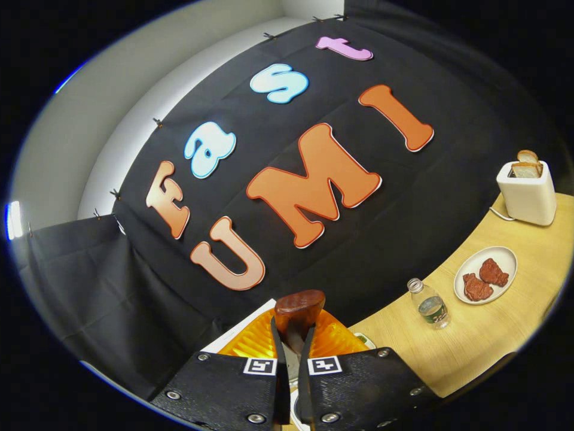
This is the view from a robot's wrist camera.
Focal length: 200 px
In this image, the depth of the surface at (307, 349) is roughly 7.1 centimeters.
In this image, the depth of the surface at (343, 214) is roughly 58.4 centimeters.
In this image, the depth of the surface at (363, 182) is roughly 55.5 centimeters.
